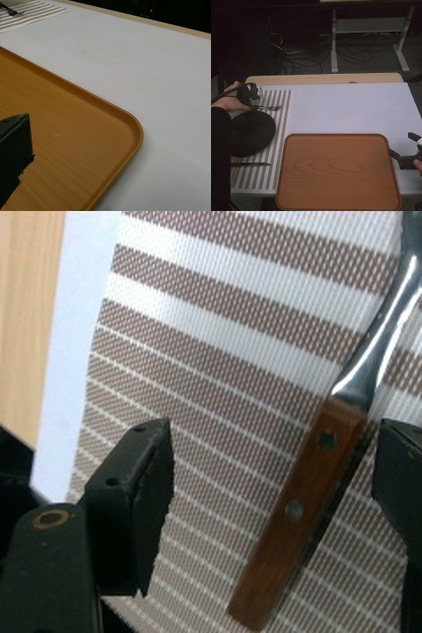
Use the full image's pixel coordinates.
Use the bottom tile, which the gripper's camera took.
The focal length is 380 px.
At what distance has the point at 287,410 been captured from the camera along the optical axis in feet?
0.44

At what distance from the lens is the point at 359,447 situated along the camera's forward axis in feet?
0.36

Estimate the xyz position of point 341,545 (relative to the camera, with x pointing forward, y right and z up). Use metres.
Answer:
(0.130, 0.046, -0.043)

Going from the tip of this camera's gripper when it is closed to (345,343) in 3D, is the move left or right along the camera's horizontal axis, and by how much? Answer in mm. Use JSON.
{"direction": "right", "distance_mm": 24}

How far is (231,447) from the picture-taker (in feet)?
0.49

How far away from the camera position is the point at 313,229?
0.12 meters

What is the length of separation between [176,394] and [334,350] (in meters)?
0.07

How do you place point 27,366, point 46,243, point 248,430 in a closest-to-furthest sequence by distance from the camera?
point 248,430 → point 46,243 → point 27,366

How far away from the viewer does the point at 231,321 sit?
0.14m

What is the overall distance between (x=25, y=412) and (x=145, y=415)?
4.92 inches

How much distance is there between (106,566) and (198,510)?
0.09m

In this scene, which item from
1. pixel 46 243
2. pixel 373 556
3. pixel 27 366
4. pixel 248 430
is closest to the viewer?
pixel 373 556

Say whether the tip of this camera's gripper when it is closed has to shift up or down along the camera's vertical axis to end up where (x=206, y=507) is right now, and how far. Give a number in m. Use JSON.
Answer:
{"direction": "down", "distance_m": 0.028}

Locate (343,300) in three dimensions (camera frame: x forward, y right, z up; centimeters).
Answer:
(11.7, 4.2, 3.8)

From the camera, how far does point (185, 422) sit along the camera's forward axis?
0.529ft

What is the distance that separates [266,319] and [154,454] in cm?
7.1

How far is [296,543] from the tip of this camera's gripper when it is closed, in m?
0.03

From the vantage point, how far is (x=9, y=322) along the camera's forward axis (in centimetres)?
25.3

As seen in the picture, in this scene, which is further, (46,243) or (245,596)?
(46,243)

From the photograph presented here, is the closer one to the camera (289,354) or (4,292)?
(289,354)

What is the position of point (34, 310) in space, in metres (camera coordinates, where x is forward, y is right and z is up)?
(0.231, -0.103, 0.065)

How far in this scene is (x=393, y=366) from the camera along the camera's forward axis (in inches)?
4.37

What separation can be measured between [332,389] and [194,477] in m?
0.07

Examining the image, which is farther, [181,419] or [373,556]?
[181,419]

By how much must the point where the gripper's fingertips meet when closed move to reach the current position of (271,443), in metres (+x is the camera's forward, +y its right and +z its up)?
(0.027, 0.004, -0.001)

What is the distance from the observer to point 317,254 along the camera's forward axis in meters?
0.12

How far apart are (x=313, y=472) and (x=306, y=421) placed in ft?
0.11
